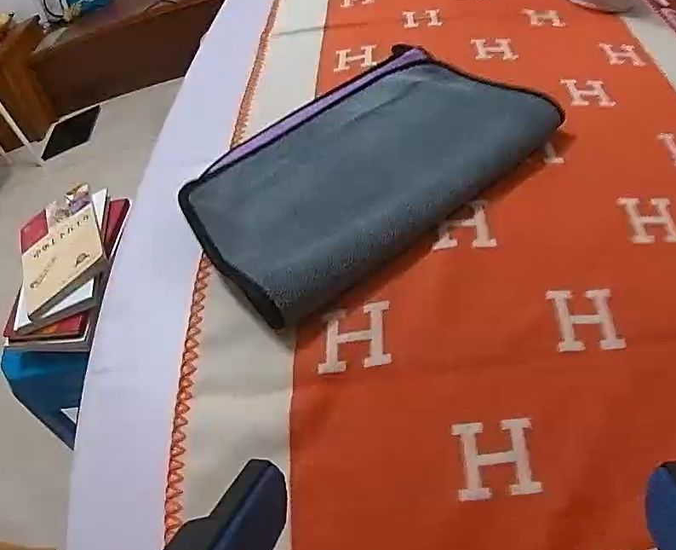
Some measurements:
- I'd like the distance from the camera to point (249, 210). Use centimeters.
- Roughly 40.9 cm
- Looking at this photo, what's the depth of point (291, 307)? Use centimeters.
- Roughly 33.2 cm
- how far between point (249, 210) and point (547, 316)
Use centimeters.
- Roughly 23.7 cm
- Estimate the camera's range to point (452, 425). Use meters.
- Roughly 0.287 m
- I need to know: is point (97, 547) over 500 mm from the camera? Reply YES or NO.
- NO
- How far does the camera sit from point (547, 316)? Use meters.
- Roughly 0.317 m
